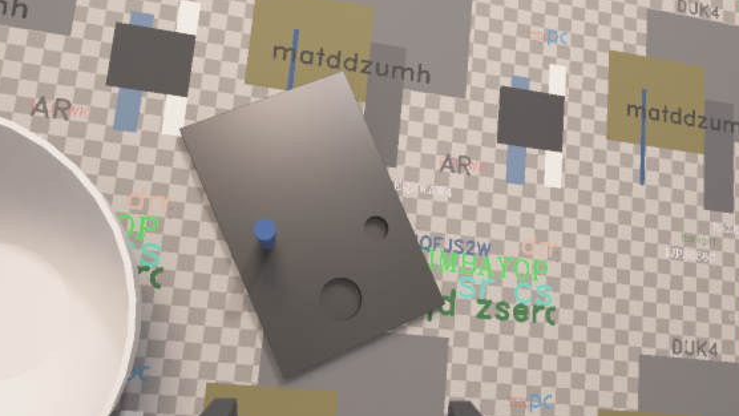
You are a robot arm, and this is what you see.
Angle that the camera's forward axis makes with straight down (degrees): 15 deg
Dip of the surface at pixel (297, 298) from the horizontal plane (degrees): 0 deg
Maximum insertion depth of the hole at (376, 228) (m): 0.007 m
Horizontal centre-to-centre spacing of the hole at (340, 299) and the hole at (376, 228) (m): 0.051 m
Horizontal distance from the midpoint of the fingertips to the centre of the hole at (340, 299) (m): 0.036 m
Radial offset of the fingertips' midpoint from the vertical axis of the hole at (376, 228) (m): 0.087 m
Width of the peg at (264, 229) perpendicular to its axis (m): 0.011 m
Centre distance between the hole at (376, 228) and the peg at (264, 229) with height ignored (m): 0.070 m
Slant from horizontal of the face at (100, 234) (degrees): 53 deg
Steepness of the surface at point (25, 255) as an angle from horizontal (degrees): 1 deg
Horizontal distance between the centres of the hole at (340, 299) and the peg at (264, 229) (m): 0.059 m
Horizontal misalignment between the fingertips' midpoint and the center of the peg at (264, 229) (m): 0.070 m
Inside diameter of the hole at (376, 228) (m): 0.016 m
